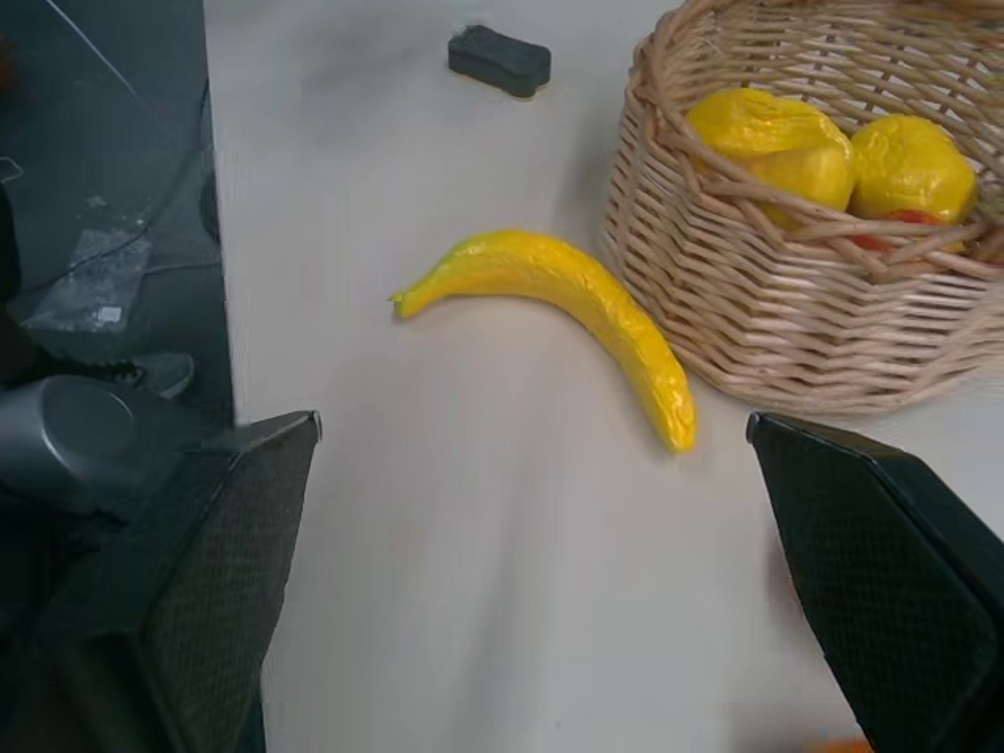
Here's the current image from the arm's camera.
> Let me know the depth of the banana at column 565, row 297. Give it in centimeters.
About 29.2 centimeters.
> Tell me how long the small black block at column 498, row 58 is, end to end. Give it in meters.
About 0.075 meters.
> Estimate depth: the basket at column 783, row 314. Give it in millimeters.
About 239 millimeters.
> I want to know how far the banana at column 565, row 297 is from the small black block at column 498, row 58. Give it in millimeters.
About 232 millimeters.
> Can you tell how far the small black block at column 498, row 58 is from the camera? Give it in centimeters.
About 43.0 centimeters.
